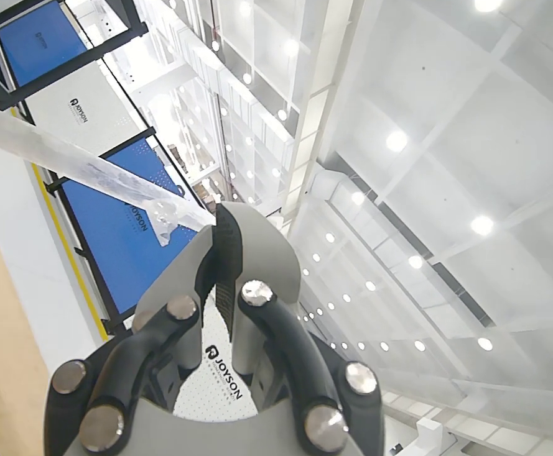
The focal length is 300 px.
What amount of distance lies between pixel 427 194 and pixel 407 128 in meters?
0.913

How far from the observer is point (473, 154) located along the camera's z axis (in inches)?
132.29

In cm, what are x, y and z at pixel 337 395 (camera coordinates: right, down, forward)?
(1.2, 3.5, 6.6)

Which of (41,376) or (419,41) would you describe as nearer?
(41,376)

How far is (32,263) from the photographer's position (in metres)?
1.551

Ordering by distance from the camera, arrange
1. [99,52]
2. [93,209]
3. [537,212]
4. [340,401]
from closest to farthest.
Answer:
[340,401], [99,52], [93,209], [537,212]

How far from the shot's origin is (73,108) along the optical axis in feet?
8.370

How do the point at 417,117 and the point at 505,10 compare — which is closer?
the point at 505,10

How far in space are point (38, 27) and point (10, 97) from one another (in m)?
3.336

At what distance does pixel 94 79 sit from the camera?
2.650m

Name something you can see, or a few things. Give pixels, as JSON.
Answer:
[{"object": "clear tape strip", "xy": [44, 152]}]

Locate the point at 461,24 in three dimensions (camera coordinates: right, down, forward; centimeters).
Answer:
(163.3, -178.0, 271.9)

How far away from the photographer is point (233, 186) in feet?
22.123

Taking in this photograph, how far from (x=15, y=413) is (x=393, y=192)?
4.795 metres

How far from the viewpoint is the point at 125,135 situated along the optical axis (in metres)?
2.578

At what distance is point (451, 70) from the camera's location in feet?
9.909

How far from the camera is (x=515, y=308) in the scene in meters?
4.063

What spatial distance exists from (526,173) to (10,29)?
5.370 meters
